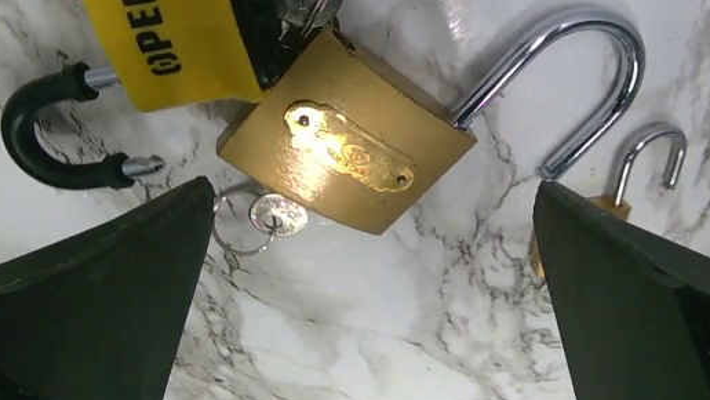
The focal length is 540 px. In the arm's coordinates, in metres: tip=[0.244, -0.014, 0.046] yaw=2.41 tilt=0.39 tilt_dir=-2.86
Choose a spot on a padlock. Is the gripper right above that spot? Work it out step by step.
Padlock: pixel (346, 137)
Where the gripper would land: (360, 155)
Offset right in the picture: about -0.004 m
Offset up in the picture: about 0.007 m
Picture right, in the arm's axes = (cos(yaw), sin(yaw)) = (cos(2.41), sin(2.41)) = (-0.744, 0.668)
Picture up, in the arm's axes = (-sin(yaw), cos(yaw)) = (-0.668, -0.744)
Move = offset right * picture right + offset up * picture up = -0.004 * (-0.744, 0.668) + 0.007 * (-0.668, -0.744) = (-0.002, -0.008) m
Target = tip + move = (0.244, -0.014) + (-0.002, -0.008) = (0.242, -0.022) m
Distance to move = sqrt((-0.002)^2 + (-0.008)^2) = 0.008 m
Lined up (within 0.02 m)? 0.008 < 0.02, so yes
